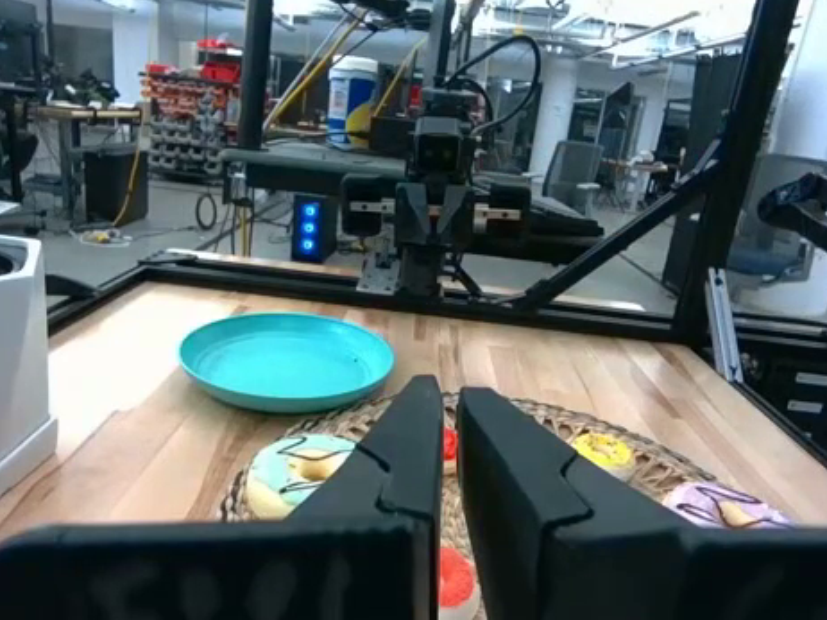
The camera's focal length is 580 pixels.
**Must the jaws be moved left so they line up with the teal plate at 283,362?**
yes

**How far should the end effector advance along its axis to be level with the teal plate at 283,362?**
about 33.1 cm

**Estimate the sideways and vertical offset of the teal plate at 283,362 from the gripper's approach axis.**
left 10.8 cm, then down 15.3 cm

